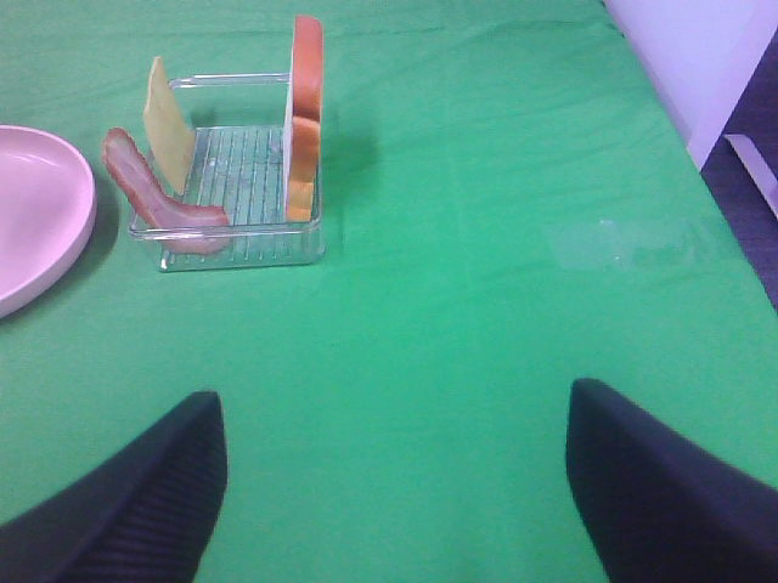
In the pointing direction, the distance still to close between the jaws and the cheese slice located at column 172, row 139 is 41 cm.
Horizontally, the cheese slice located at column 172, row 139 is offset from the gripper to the left.
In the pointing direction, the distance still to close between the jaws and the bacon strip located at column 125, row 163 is 33 cm.
